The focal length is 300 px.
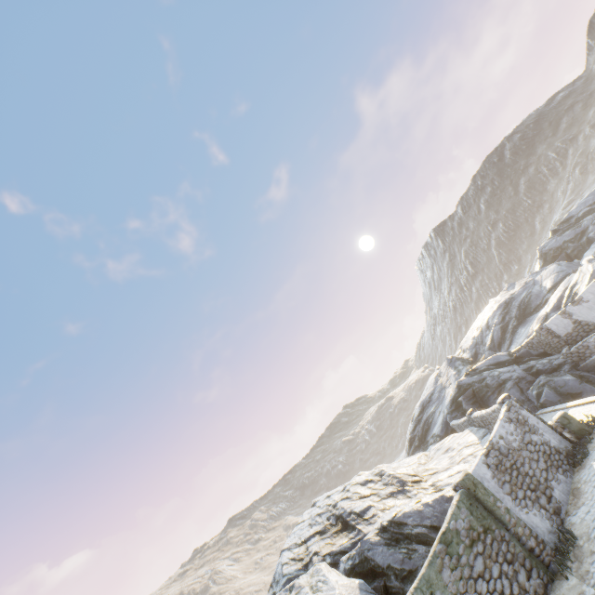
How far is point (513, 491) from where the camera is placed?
10922mm

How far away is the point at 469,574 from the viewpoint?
8.69 m

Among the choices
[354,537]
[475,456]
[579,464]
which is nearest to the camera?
[579,464]

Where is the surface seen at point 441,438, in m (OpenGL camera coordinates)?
(12.58, -12.34, -26.06)

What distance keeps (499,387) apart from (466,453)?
7.36m

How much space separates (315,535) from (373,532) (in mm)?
6719

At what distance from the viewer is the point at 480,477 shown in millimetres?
11039

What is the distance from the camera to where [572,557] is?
9055 millimetres

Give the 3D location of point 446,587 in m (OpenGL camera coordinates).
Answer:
(4.18, -8.11, -8.33)

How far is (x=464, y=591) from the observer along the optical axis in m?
8.34

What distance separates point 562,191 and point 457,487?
329 ft

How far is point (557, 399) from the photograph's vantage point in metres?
19.2

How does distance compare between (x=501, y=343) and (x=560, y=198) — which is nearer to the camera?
(x=501, y=343)

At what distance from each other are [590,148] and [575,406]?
9018cm

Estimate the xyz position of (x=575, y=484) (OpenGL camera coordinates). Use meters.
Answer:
(10.68, -7.19, -11.41)

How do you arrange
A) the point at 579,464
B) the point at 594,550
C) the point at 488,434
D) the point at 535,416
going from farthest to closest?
the point at 488,434 → the point at 535,416 → the point at 579,464 → the point at 594,550

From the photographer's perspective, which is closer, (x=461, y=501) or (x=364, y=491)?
(x=461, y=501)

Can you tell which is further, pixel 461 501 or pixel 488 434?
pixel 488 434

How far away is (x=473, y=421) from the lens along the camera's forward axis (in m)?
19.7

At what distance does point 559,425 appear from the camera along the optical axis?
13.6 m

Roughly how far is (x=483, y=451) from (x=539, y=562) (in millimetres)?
3402

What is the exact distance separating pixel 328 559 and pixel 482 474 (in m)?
8.61

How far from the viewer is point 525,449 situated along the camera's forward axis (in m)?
12.5
